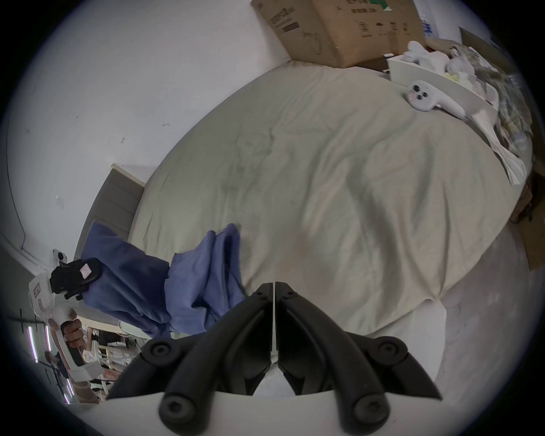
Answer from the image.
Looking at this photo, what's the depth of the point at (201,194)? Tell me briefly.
The z-distance from the camera to the point at (201,194) is 0.380 m.
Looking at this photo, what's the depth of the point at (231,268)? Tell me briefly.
The z-distance from the camera to the point at (231,268) is 0.230 m.
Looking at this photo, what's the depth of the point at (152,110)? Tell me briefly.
The z-distance from the camera to the point at (152,110) is 0.719 m.
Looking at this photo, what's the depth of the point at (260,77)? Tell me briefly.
The z-distance from the camera to the point at (260,77) is 0.714 m.
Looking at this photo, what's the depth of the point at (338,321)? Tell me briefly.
The z-distance from the camera to the point at (338,321) is 0.139 m.
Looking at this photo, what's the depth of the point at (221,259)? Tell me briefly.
The z-distance from the camera to the point at (221,259) is 0.222 m.
